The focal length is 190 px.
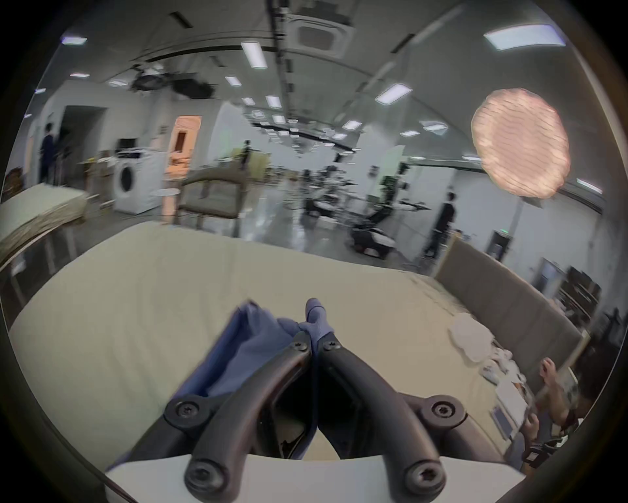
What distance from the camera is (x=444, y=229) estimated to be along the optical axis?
3.60 m

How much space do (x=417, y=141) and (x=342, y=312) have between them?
9099 millimetres

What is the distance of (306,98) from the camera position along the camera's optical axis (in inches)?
233.18

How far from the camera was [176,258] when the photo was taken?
1.974ft

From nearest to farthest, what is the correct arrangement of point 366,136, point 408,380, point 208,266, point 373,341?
point 408,380 → point 373,341 → point 208,266 → point 366,136

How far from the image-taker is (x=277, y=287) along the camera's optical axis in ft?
2.13

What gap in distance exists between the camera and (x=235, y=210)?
4.757ft

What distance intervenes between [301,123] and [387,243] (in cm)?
659.4

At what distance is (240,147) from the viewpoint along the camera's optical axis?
248.64 inches

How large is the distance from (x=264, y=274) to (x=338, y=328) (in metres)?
0.34

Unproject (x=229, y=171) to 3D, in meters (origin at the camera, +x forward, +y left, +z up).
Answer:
(1.637, 0.855, 0.812)

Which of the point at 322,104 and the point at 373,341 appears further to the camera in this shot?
the point at 322,104

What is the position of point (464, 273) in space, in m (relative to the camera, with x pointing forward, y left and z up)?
(0.943, -0.974, -0.139)

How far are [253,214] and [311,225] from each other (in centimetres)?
113.0

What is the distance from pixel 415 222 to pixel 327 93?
21.831 feet

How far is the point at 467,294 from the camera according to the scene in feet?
2.90

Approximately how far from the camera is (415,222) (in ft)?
9.87

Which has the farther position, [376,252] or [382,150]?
[382,150]

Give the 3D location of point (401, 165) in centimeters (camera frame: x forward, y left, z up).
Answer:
(247.0, -135.0, 133.0)

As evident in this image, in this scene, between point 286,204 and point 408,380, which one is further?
point 286,204

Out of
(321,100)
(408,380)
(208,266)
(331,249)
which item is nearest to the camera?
(408,380)

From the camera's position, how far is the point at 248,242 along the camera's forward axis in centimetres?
91.7

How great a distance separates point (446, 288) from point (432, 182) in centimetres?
245.1
